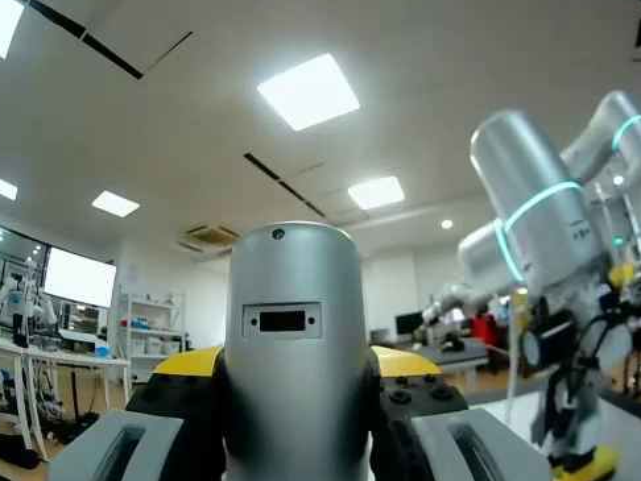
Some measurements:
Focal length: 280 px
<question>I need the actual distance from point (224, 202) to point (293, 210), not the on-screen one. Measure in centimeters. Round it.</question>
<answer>94 centimeters.</answer>
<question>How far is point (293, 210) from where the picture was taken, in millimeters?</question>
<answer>3776 millimeters.</answer>
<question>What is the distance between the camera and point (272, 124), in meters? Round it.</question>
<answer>2.23 meters.</answer>
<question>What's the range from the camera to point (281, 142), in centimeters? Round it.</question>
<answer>247 centimeters.</answer>
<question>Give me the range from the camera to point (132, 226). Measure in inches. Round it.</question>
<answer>145 inches.</answer>
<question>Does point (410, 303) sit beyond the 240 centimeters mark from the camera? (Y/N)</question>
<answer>Y.</answer>
